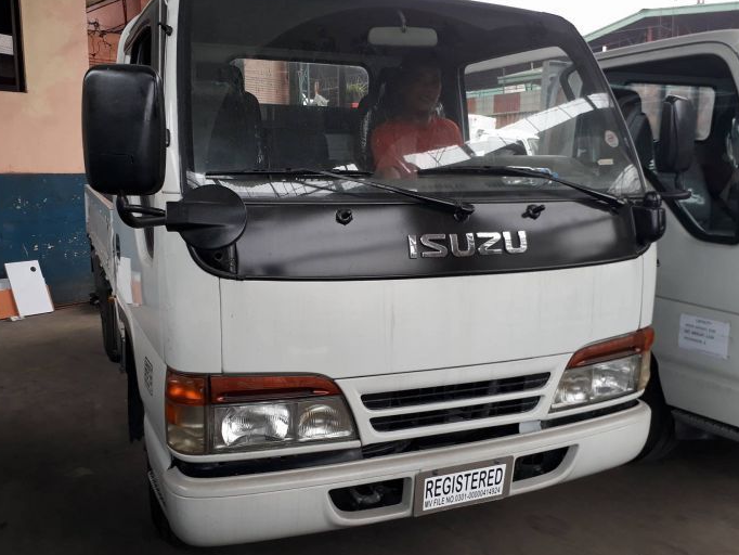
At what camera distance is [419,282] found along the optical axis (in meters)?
1.92

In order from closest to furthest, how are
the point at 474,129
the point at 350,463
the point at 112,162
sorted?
the point at 112,162, the point at 350,463, the point at 474,129

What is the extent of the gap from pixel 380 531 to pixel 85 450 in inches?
70.3

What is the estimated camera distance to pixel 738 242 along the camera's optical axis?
9.10ft

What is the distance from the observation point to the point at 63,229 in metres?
6.90

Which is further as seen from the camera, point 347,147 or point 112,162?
point 347,147

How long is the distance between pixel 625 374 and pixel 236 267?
1498mm

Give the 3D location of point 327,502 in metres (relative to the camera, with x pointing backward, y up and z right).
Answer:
(-1.90, -0.66, -0.12)

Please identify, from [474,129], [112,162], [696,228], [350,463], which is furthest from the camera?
[696,228]

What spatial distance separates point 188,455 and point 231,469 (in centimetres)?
13

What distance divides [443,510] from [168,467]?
2.87ft

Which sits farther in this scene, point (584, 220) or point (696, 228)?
point (696, 228)

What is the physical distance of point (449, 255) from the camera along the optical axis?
194cm

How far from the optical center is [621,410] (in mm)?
2401

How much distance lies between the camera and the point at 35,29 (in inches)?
253

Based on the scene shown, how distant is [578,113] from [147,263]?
5.52 feet

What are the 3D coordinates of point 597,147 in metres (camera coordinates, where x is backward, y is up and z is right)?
(-2.42, 0.49, 0.86)

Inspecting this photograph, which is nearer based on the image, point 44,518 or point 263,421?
point 263,421

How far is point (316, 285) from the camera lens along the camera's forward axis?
181cm

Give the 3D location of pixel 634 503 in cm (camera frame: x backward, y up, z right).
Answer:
(-298, -103, 121)

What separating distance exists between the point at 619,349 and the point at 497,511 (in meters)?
1.01

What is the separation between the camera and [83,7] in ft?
22.2

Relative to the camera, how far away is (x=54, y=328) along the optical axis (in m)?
6.04
